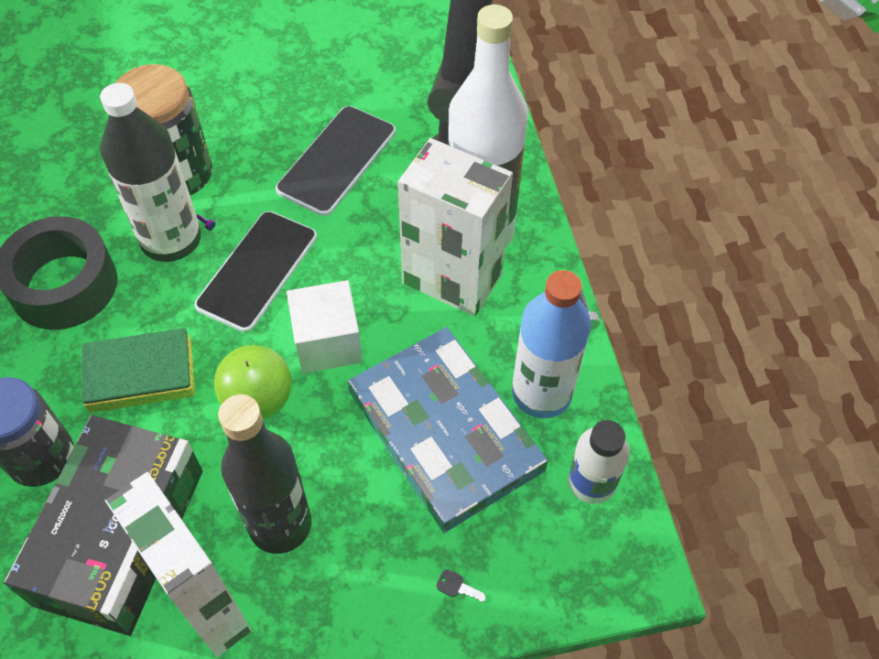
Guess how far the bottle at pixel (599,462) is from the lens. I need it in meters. 0.876
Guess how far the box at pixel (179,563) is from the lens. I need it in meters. 0.714
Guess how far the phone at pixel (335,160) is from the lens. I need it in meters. 1.151
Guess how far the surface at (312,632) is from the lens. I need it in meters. 0.877
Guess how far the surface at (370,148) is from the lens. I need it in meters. 1.160
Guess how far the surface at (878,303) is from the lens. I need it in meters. 2.128
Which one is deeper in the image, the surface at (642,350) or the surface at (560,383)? surface at (642,350)
